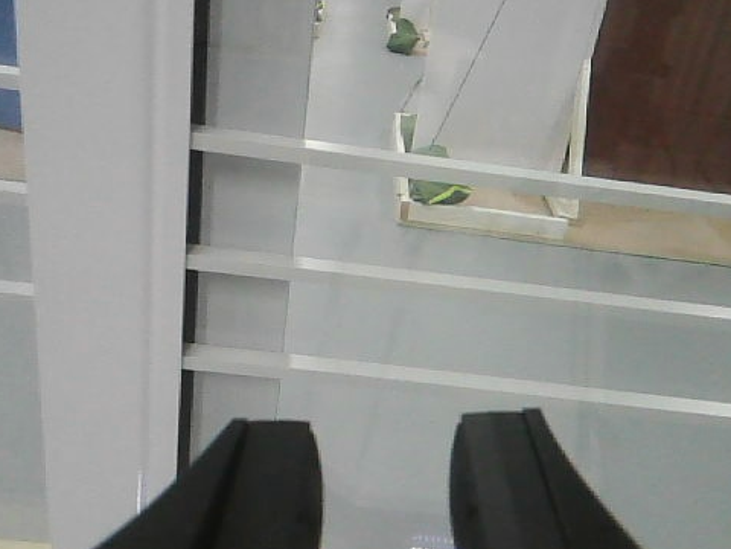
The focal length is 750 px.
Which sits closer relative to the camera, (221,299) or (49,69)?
(49,69)

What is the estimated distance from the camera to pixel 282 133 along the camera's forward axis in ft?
1.283

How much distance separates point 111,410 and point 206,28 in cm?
22.1

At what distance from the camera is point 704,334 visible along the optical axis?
1.398 ft

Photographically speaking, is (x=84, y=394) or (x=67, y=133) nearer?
(x=67, y=133)

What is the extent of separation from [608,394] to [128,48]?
12.66 inches

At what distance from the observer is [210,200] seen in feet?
1.333

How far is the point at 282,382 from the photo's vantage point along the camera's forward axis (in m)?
0.456

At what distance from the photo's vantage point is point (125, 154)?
36.6 cm

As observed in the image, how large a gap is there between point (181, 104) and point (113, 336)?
13.7 cm

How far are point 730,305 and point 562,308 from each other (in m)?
0.093

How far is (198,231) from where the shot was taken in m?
0.409

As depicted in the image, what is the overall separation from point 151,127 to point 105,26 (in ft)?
0.157

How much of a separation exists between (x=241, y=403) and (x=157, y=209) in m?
0.141

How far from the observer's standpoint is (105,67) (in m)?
0.348

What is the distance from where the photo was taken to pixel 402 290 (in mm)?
422

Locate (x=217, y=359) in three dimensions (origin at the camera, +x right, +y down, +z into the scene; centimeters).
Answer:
(-8.6, 4.9, 44.1)

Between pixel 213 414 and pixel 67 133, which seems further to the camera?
pixel 213 414

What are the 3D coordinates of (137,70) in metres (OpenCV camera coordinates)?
(-0.104, -0.093, 0.348)

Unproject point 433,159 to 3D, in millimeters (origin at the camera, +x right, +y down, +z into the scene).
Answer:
(35, -59, 383)

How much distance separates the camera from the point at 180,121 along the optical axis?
36.2 cm
